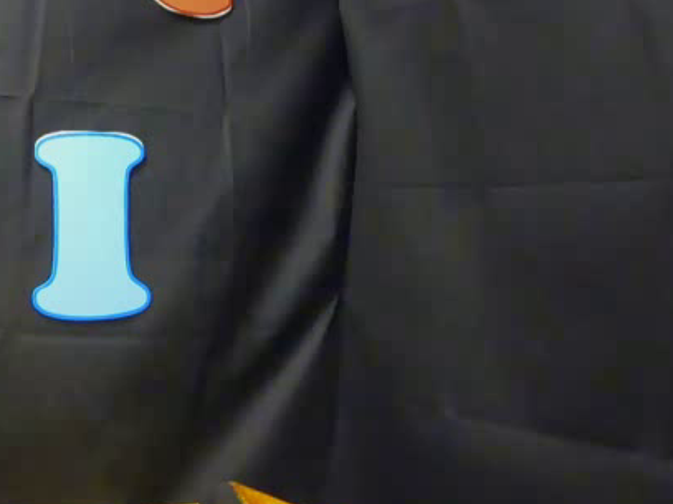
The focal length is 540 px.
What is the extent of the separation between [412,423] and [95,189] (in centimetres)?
68.3

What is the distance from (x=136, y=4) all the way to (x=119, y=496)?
946mm

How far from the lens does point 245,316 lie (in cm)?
88.3

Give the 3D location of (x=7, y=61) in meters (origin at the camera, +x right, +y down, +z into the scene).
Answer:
(-0.467, -0.344, 0.646)

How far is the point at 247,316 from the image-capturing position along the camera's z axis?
0.886 m

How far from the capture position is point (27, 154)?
0.654 meters

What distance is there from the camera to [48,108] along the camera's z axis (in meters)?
0.680

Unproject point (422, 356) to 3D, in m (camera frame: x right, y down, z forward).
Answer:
(0.158, 0.192, 0.896)

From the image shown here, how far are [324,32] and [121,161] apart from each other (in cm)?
55.3

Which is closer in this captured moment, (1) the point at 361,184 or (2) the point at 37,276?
(2) the point at 37,276

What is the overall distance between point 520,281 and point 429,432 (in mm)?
309

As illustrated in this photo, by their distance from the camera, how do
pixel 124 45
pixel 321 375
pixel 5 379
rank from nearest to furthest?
pixel 5 379 < pixel 124 45 < pixel 321 375

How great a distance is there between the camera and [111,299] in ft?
2.337

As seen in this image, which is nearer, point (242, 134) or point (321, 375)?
point (242, 134)

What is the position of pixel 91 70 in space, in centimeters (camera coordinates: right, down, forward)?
(-35.9, -33.4, 72.8)

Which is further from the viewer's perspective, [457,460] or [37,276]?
[457,460]

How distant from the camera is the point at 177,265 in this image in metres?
0.781

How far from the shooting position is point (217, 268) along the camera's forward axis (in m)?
0.824

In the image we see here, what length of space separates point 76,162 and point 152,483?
1.962 feet

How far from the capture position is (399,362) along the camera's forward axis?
3.038 ft

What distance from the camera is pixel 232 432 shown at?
881 mm

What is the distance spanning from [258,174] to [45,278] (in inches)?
15.90

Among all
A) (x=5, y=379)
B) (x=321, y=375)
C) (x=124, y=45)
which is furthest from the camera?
(x=321, y=375)
